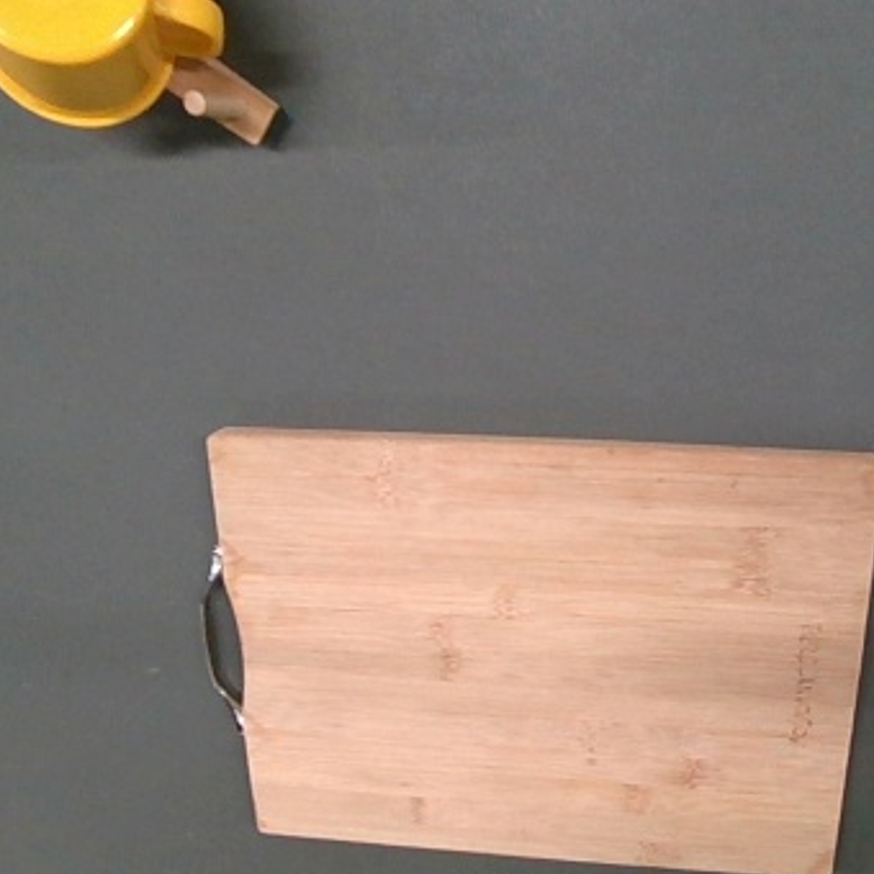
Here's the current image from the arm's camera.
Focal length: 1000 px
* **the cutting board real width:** 325 mm
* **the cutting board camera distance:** 516 mm
